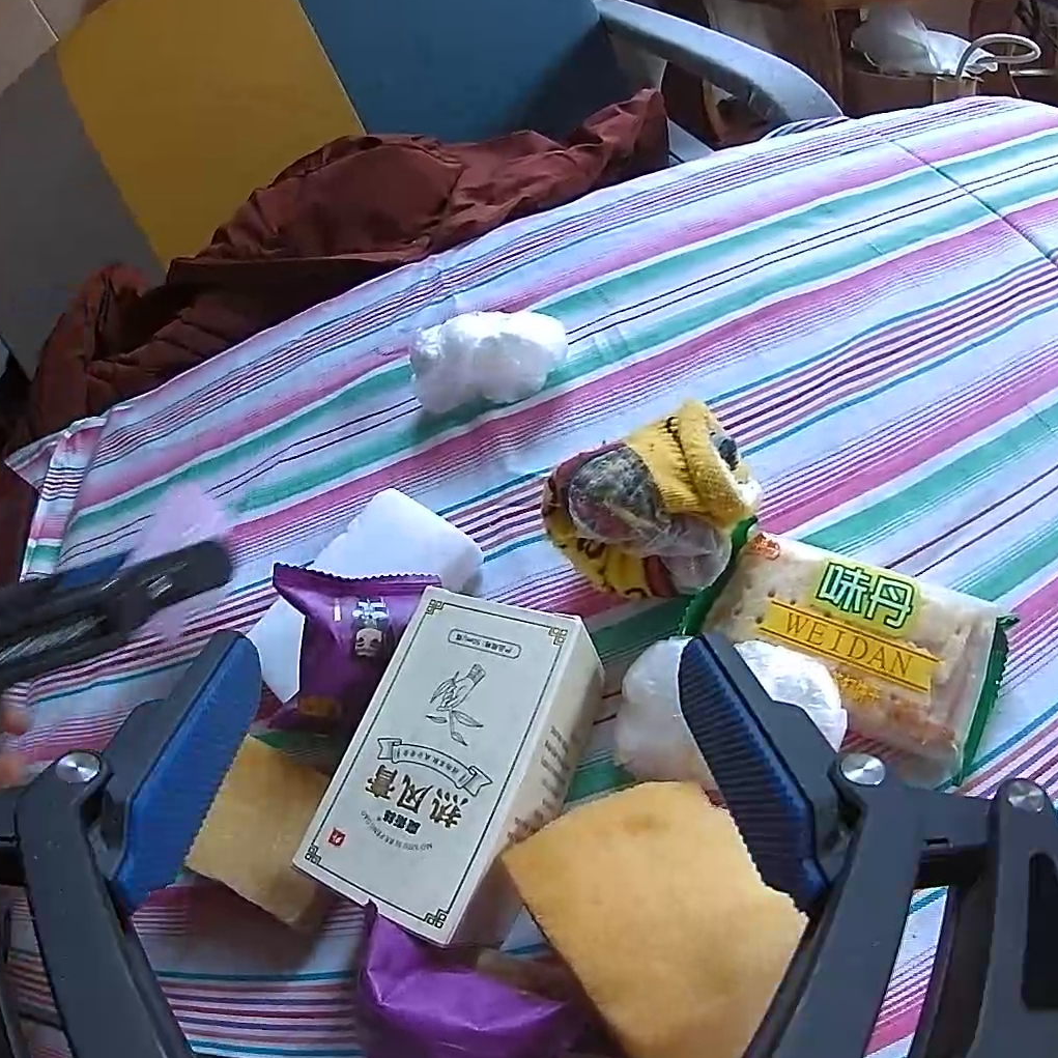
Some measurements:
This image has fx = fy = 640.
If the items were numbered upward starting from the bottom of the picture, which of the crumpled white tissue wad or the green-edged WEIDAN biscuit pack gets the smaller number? the green-edged WEIDAN biscuit pack
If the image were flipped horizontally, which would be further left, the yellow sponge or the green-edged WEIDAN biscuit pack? the green-edged WEIDAN biscuit pack
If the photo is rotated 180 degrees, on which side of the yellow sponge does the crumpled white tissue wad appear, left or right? right
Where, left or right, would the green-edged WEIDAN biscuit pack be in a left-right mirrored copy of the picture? left
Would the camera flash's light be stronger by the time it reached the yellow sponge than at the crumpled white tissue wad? yes
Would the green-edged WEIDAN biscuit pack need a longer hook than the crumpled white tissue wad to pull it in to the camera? no
